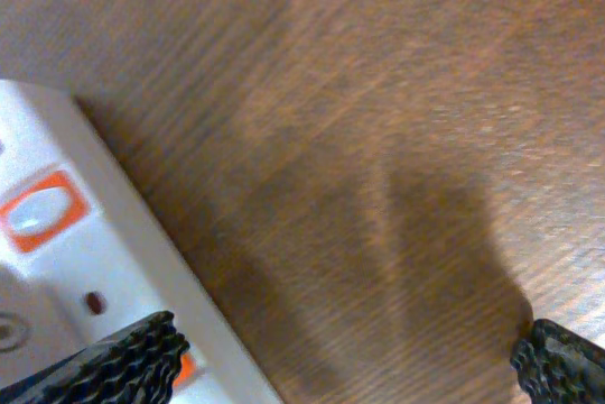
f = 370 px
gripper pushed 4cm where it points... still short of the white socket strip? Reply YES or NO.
NO.

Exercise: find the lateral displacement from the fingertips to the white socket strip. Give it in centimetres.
Left: 7.5cm.

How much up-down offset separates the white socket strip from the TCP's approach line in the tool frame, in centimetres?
Up: 1.9cm.

